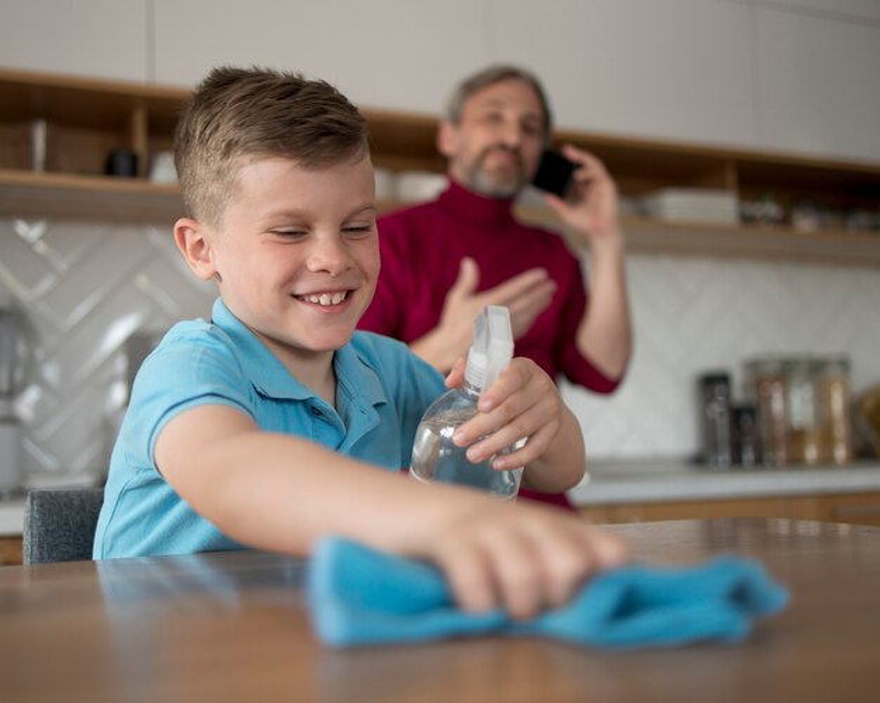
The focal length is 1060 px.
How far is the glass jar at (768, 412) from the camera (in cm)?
311.7
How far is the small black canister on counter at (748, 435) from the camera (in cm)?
305.1
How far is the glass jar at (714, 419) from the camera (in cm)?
309.2
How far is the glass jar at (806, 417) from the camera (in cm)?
317.0
